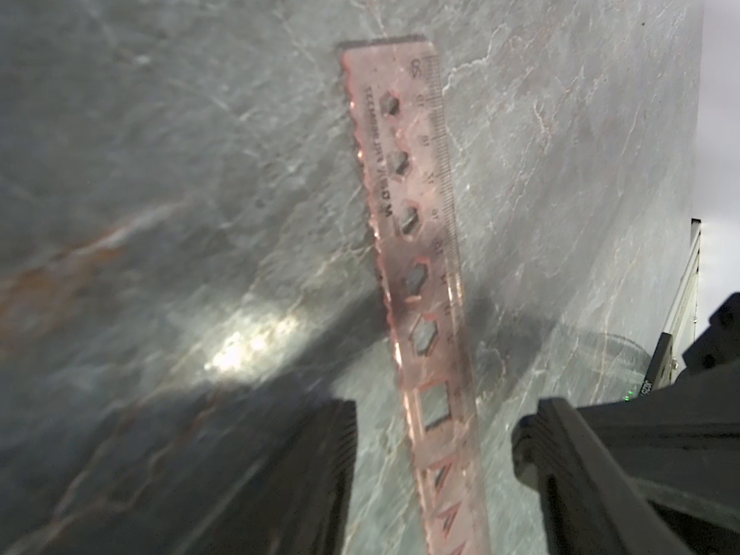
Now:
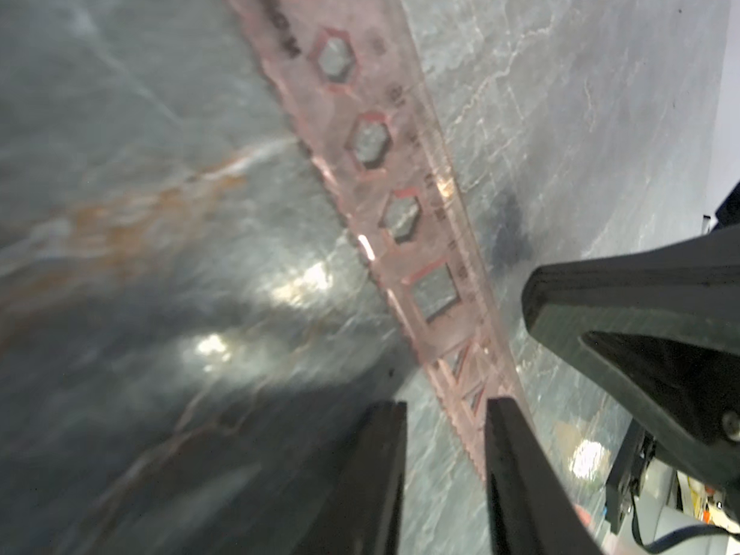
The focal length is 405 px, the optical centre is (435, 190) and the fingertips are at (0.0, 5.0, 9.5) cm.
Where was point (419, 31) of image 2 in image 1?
[328, 79]
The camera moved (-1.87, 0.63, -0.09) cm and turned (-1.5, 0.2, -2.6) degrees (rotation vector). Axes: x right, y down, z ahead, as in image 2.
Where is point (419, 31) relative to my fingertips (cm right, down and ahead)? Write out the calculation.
Same point in image 1: (328, 79)
Lens distortion: small
Corrected for the turn = (328, 79) rotated by (1.5, -0.2, 2.6) degrees = (331, 63)
Parallax in x = 331 - 419 = -88 px
Pixels from centre = 331 - 435 = -104 px
Depth = (focal length * move right - pixels from centre * move ahead) / parallax = (405 * (-1.87) - (-104) * (-0.09)) / (-88) = (-757.35 - 9.36) / (-88) = -766.71 / (-88) = 8.7 cm
Right of the camera ≈ -0.3 cm
Down from the camera ≈ -3.2 cm
Offset = (right, down, depth) - fingertips = (-0.3, -3.2, 8.7) - (0.0, 5.0, 9.5) = (-0.3, -8.2, -0.8) cm
Would closing now pinch that exact spot? no
